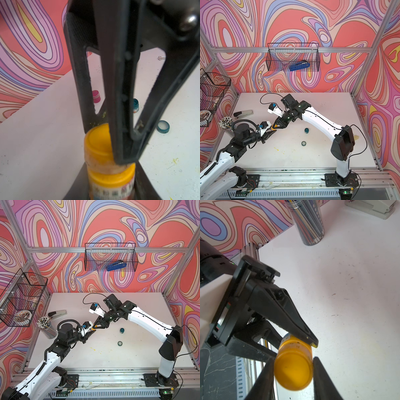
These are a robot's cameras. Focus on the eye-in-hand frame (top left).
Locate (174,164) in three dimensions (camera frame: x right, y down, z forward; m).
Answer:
(0.168, 0.137, 0.239)

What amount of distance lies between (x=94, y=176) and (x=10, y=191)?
35.4 centimetres

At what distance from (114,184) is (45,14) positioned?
0.660m

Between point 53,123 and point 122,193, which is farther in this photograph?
point 53,123

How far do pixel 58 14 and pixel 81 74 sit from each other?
62.7 cm

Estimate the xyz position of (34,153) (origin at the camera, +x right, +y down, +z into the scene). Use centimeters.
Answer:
(-19.0, 14.7, 35.1)

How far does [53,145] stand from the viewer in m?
0.352

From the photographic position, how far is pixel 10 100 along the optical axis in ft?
1.645

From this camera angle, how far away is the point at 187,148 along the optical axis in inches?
9.94

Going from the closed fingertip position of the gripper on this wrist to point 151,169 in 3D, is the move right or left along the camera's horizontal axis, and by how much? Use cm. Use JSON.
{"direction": "right", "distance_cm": 10.7}

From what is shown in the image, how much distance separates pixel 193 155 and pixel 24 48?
667mm

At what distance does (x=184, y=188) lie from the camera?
21.0cm

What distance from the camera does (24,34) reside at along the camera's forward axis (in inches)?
18.99

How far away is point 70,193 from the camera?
0.210 feet

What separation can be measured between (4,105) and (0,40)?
0.762 ft

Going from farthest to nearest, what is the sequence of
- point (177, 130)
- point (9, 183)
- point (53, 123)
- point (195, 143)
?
1. point (53, 123)
2. point (9, 183)
3. point (177, 130)
4. point (195, 143)

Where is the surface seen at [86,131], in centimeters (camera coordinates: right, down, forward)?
(-1.1, 2.6, 10.2)

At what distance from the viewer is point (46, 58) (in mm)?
572

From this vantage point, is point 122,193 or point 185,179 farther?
point 185,179

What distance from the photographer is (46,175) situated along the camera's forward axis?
0.297 m

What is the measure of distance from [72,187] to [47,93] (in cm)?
54.2

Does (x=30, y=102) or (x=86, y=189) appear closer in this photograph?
(x=86, y=189)

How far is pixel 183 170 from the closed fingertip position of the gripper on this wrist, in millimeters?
237

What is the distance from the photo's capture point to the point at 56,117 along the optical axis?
1.418 ft

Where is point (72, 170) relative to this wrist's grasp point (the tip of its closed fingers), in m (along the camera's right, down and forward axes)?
(-0.077, 0.114, 0.194)

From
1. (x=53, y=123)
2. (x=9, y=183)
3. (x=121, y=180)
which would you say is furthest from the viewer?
(x=53, y=123)

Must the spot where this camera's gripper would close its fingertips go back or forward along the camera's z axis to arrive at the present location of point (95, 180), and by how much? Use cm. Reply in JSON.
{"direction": "back", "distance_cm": 2.9}
